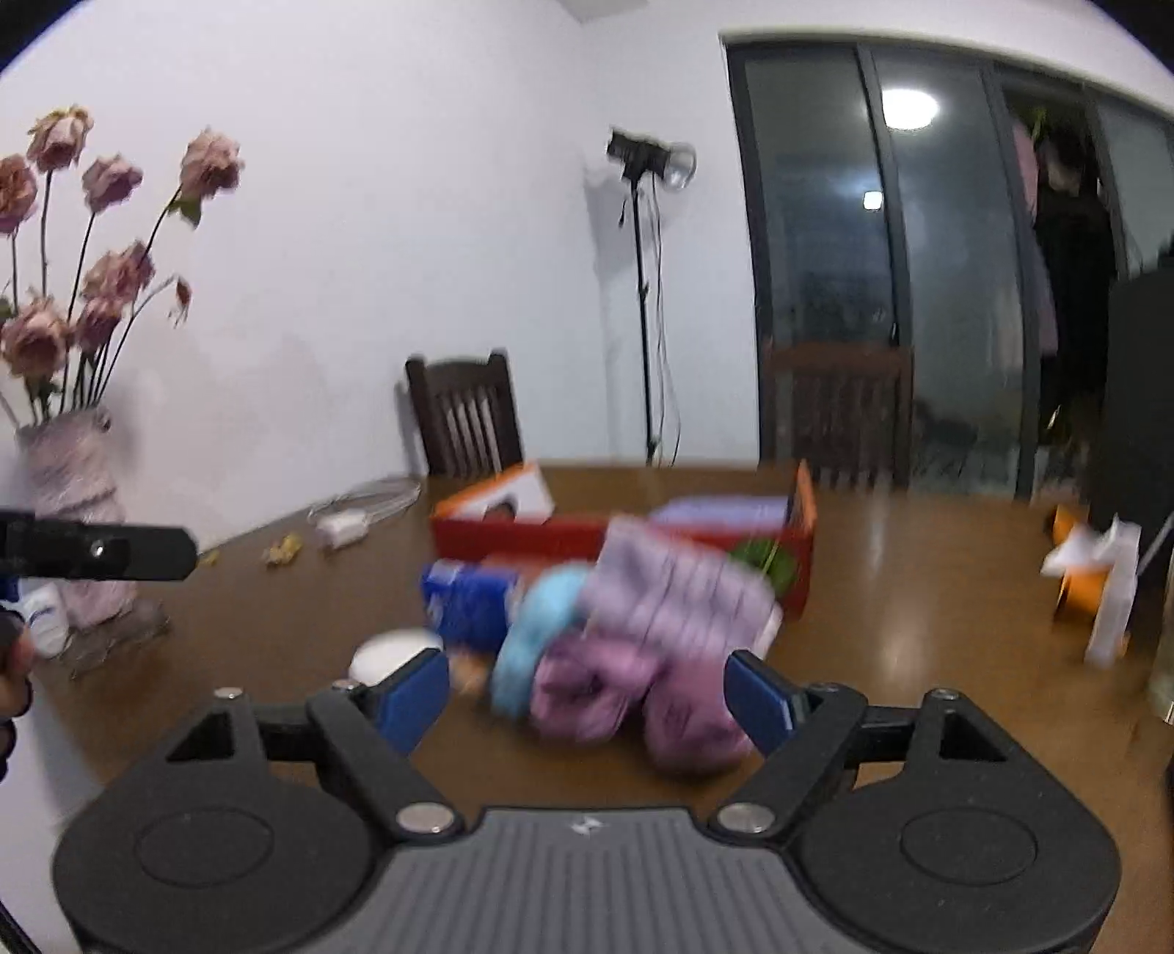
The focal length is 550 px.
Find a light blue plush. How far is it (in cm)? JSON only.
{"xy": [548, 604], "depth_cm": 30.1}
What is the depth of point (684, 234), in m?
1.86
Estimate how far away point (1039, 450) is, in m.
1.78
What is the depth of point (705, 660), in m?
0.26
